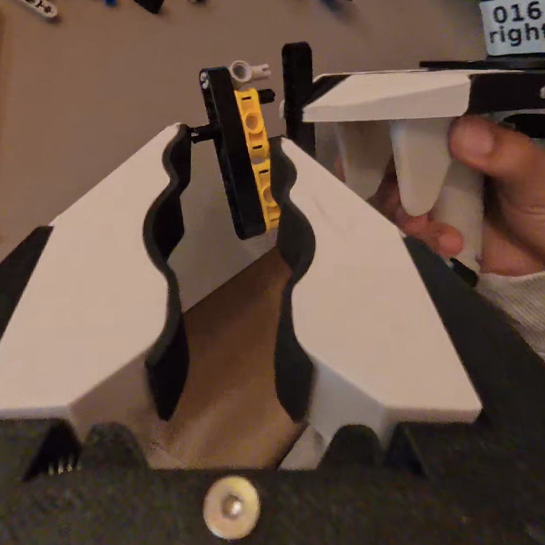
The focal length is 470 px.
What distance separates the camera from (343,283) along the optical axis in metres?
0.09

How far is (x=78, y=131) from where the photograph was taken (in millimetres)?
180

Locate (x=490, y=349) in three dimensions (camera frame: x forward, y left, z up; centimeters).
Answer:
(7.8, -3.2, -1.0)

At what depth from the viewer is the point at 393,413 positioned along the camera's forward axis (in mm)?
69

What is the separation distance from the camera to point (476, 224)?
250 mm

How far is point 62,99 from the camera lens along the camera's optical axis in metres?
0.18

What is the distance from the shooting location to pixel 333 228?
0.10 meters

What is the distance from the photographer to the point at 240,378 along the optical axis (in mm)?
219

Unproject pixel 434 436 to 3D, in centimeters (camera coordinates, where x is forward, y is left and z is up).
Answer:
(6.8, -2.0, -2.0)

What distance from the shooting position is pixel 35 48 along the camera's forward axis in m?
0.18

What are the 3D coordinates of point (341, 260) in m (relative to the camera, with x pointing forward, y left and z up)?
(0.090, -0.012, 0.004)

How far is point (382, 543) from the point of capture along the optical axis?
2.15 inches
